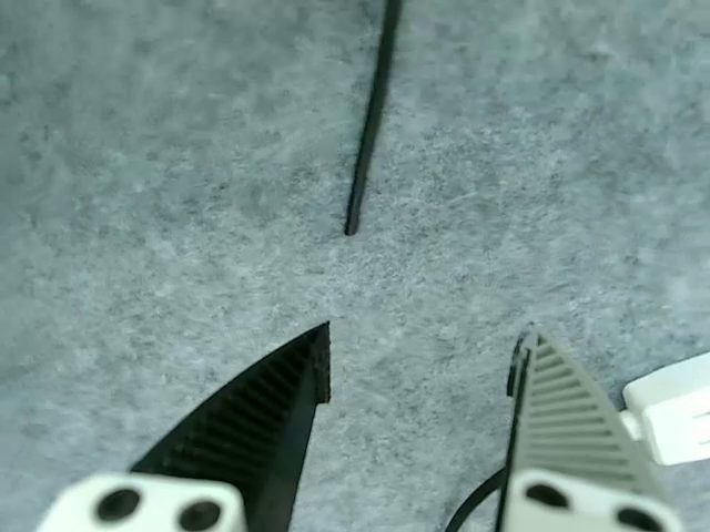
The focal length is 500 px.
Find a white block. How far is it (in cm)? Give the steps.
Pixel: (670, 410)
Endpoints: (665, 367), (665, 464)
Apparent size = 464 − 367 = 97 px
Physical size ≈ 3.4 cm
Distance = focal length × physical size / apparent size = 500 × 3.4 / 97 = 17.5 cm
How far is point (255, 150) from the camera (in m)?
0.146
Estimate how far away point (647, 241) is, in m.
0.159
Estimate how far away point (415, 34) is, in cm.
13.2
